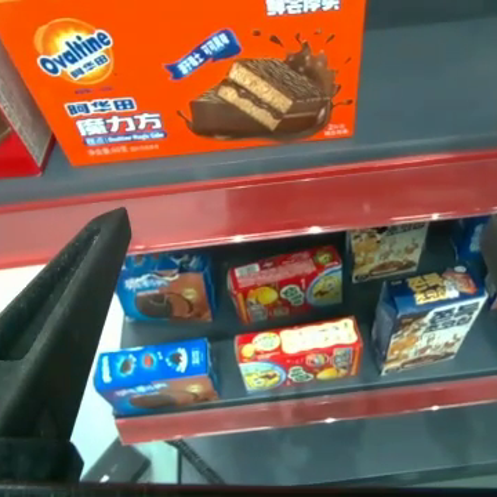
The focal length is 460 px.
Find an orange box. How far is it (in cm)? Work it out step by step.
Location: (193, 76)
Endpoints: (26, 82), (358, 82)
Apparent size = 358 − 26 = 332 px
Physical size ≈ 17.2 cm
Depth = focal length × physical size ÷ apparent size = 460 × 17.2 ÷ 332 = 23.8 cm
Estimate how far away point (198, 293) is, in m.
0.61
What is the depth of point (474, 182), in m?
0.28
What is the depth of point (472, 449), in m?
0.88
